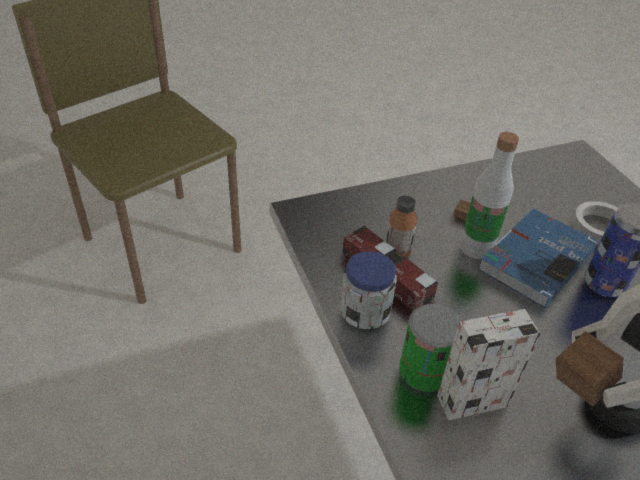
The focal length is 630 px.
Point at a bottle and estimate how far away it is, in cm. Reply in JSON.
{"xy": [402, 225], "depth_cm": 102.7}
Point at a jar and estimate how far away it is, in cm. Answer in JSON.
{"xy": [368, 290], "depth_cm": 90.3}
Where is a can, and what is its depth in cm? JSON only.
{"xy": [428, 346], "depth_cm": 81.7}
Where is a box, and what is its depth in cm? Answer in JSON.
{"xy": [408, 275], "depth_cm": 99.8}
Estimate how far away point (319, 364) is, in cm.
190.0
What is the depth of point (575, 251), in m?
1.075
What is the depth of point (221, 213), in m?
2.386
